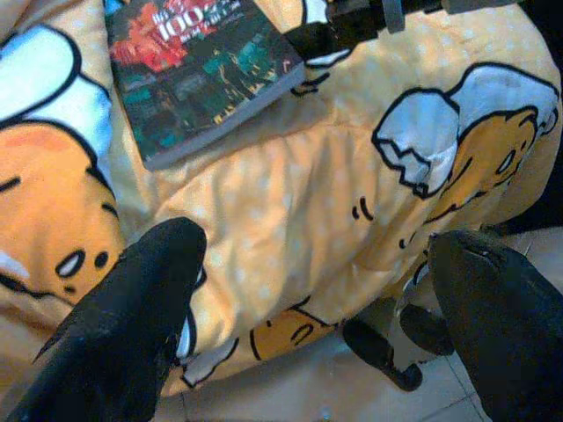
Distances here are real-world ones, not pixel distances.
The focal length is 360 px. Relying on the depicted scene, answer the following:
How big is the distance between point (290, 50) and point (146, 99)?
125mm

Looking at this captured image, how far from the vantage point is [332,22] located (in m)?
0.247

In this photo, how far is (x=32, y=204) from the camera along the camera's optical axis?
0.240 metres

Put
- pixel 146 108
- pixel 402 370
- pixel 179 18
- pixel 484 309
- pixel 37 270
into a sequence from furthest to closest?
pixel 402 370
pixel 179 18
pixel 146 108
pixel 37 270
pixel 484 309

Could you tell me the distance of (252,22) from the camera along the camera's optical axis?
0.309 m

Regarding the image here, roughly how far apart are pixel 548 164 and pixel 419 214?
0.326 m

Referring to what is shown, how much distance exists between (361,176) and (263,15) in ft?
0.547

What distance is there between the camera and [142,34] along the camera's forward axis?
0.332 m

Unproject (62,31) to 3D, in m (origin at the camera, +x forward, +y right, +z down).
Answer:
(0.296, -0.184, -0.153)

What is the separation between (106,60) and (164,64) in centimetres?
4.8

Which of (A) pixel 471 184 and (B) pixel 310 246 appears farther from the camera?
(A) pixel 471 184

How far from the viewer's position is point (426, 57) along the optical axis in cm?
34.8

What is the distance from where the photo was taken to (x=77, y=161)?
0.798 feet

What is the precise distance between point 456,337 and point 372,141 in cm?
27.3

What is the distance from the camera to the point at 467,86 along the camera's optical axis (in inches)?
14.17

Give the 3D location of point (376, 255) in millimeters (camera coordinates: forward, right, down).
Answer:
(448, 114, 50)

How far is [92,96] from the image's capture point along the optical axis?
270 mm

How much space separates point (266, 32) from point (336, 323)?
0.393m

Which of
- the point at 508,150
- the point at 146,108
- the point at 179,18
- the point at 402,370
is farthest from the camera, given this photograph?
the point at 402,370

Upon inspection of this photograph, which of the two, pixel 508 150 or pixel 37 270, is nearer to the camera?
pixel 37 270

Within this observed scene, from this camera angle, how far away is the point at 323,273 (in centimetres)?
36.8

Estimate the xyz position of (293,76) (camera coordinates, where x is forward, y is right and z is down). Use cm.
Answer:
(27.5, 0.7, -10.6)

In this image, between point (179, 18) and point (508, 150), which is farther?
point (508, 150)
